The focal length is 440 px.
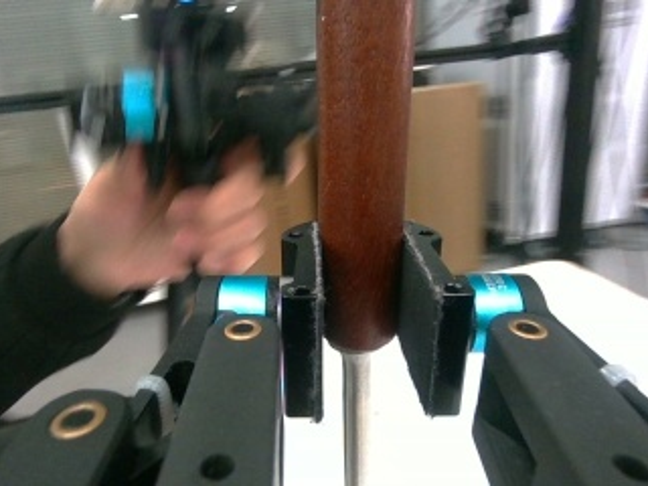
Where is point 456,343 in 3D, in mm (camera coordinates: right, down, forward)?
(24, 18, 79)

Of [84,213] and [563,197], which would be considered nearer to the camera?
[84,213]

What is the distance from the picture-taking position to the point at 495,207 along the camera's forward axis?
2388 millimetres

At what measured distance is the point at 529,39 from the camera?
123.0 centimetres

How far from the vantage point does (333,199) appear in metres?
0.094

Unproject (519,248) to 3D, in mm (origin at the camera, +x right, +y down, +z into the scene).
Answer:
(991, 26, 2260)

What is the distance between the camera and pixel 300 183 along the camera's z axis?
5.856 ft

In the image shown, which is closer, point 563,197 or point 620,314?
point 620,314

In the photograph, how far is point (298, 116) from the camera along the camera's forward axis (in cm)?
19.3

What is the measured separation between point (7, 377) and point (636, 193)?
10.730 ft

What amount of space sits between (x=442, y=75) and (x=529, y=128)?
49.7 cm

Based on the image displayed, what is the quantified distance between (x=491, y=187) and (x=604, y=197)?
0.644 metres

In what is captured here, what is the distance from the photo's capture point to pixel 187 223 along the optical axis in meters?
0.221

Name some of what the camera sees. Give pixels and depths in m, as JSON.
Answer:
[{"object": "handle", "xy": [365, 152], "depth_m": 0.088}]

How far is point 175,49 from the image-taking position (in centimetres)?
19.7

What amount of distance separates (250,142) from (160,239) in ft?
0.258

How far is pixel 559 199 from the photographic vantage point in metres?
1.390

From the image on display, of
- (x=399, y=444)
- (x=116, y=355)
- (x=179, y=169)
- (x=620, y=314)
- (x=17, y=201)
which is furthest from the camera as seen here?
(x=17, y=201)
